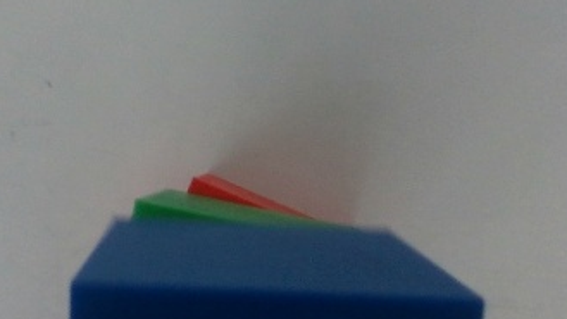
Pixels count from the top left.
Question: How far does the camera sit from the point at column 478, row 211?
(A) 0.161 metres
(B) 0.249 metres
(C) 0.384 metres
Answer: B

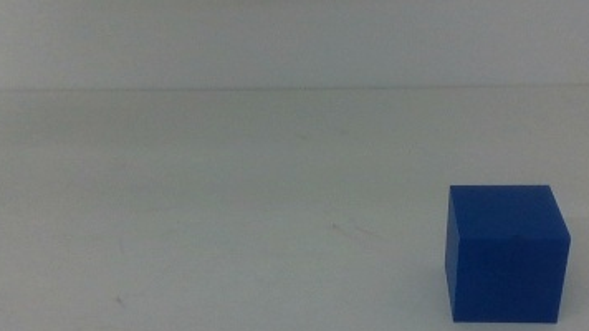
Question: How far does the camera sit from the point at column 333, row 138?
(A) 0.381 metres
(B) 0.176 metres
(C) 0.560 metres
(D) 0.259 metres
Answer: C

